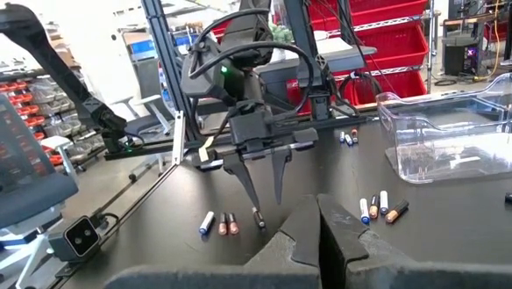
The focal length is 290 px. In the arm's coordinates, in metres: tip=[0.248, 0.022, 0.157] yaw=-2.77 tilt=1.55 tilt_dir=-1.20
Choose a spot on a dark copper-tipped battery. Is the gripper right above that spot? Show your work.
Dark copper-tipped battery: at (398, 210)
Spot straight below the gripper: below the image
Gap right in the image ≈ 0.107 m
Gap up in the image ≈ 0.216 m
Image right, in the arm's axes = (cos(yaw), sin(yaw)) = (cos(-2.77), sin(-2.77)) = (-0.932, -0.363)
Image up, in the arm's axes = (-sin(yaw), cos(yaw)) = (0.363, -0.932)
Move = gap right × image right + gap up × image up = 0.107 × (-0.932, -0.363) + 0.216 × (0.363, -0.932) = (-0.021, -0.240) m
New position = tip + move = (0.248, 0.022) + (-0.021, -0.240) = (0.227, -0.218) m
Distance to move = √((-0.021)² + (-0.240)²) = 0.241 m
Lined up (within 0.02 m)? 0.241 ≥ 0.02, so no
